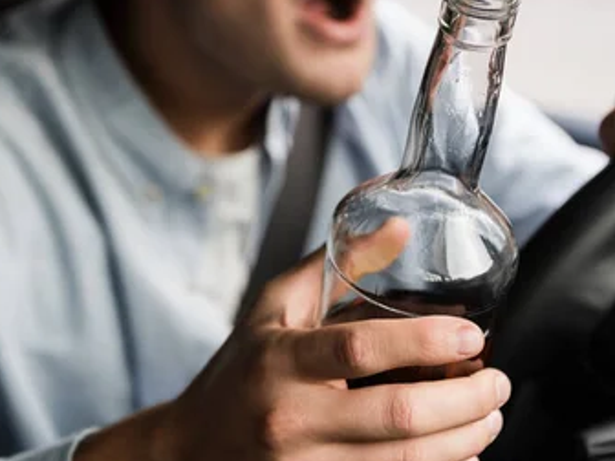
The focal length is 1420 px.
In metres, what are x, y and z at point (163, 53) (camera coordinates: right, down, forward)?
(-0.14, -0.17, 1.35)

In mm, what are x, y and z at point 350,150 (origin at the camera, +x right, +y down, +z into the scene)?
(44, -82, 1463)

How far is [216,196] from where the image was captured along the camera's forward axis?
1367 millimetres

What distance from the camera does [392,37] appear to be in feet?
5.05

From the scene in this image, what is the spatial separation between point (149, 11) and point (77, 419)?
1.28 feet

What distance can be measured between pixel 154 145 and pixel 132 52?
12cm

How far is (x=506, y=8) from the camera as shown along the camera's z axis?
67 centimetres

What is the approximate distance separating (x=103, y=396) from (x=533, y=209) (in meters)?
0.44

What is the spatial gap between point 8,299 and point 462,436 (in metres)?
0.62

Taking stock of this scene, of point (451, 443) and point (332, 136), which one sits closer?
point (451, 443)

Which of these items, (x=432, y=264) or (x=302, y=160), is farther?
(x=302, y=160)

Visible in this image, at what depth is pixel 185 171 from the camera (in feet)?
4.35

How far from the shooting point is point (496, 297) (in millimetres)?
770

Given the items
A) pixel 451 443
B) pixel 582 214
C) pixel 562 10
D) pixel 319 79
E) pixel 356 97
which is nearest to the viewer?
pixel 451 443

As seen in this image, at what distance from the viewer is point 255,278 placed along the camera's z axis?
4.40ft

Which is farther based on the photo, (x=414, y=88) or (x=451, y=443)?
(x=414, y=88)

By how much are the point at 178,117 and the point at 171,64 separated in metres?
0.06

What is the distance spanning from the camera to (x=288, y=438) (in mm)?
691

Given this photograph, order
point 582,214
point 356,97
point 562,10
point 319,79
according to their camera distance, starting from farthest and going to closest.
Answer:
point 562,10 → point 356,97 → point 319,79 → point 582,214

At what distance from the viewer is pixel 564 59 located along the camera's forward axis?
2238 millimetres

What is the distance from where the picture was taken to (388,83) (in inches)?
59.4

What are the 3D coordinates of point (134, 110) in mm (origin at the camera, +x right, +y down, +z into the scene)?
(-159, -110, 1311)

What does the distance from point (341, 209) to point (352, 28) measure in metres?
0.49
